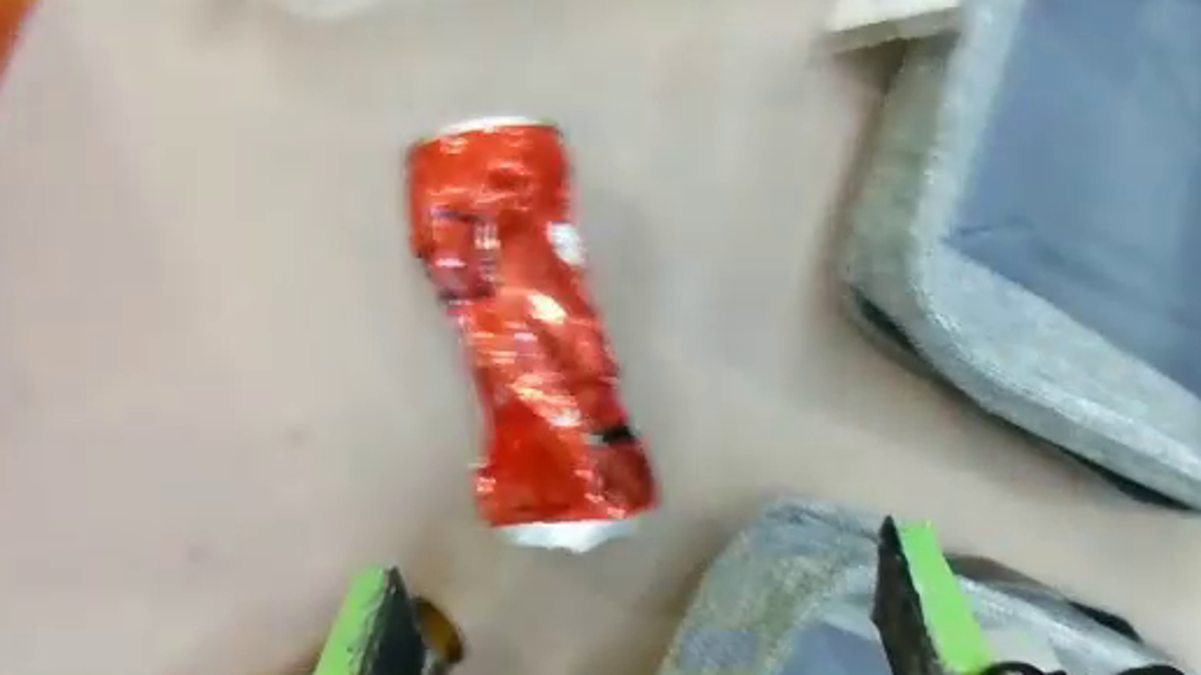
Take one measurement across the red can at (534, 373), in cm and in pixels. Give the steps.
Real size ≈ 12.6 cm
Endpoints: (468, 124), (581, 549)
Size in the image = sqrt((581 - 468)^2 + (549 - 124)^2) = 440 px
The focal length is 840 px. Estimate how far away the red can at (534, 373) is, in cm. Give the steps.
Distance from the camera = focal length * real size / size in the image = 840 * 12.6 / 440 = 24.1 cm
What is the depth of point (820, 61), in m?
0.285
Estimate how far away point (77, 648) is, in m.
0.280
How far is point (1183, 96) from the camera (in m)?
0.281
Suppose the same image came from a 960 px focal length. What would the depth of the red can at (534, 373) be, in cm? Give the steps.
Distance from the camera = focal length * real size / size in the image = 960 * 12.6 / 440 = 27.5 cm
